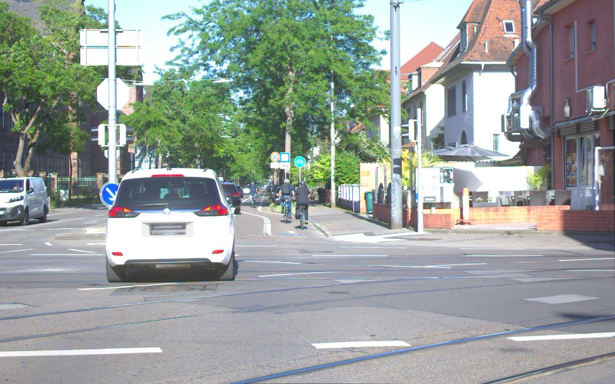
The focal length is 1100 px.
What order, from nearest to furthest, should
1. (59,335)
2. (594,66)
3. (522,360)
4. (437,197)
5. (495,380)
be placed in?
(495,380) → (522,360) → (59,335) → (437,197) → (594,66)

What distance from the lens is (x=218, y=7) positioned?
215ft

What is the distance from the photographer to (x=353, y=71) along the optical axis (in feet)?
204

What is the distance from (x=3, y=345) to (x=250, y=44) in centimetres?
5569

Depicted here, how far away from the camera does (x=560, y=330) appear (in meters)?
11.2

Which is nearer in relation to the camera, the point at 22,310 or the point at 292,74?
the point at 22,310

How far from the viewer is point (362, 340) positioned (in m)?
10.4

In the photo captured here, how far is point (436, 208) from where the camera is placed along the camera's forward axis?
33.1m

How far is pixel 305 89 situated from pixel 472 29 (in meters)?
10.2

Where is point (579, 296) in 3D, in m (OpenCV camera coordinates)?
(3.49, 1.37, 13.97)

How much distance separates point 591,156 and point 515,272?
2010 cm

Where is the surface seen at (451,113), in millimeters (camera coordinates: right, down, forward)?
(9403, -4760, 70759)

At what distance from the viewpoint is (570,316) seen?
12086 millimetres

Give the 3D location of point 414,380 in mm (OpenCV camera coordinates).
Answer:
(846, 1473, 8473)

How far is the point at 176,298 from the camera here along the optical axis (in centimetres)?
1388

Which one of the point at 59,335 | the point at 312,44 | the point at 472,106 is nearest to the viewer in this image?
the point at 59,335

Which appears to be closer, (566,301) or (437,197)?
(566,301)

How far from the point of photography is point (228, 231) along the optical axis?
14.8m

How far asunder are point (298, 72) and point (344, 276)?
2002 inches

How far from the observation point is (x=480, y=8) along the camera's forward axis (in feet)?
194

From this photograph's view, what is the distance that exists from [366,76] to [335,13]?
5.08 metres

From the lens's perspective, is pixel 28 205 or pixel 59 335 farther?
pixel 28 205

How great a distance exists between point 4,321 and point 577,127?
90.0 feet
